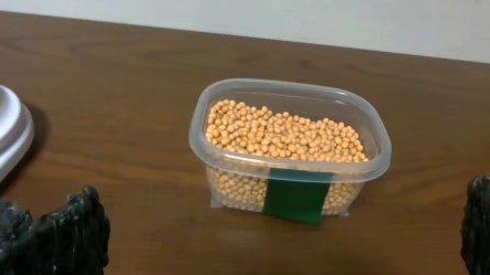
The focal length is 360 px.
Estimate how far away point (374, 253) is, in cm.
27.9
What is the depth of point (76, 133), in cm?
35.5
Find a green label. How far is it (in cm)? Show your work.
Position in the image: (294, 201)
Endpoints: (268, 188), (324, 199)
Size in the image = √((324 - 268)² + (199 - 188)²) = 57 px
Physical size ≈ 4.5 cm
Depth = focal length · physical size / size in the image = 360 · 4.5 / 57 = 28.4 cm
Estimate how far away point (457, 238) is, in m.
0.301
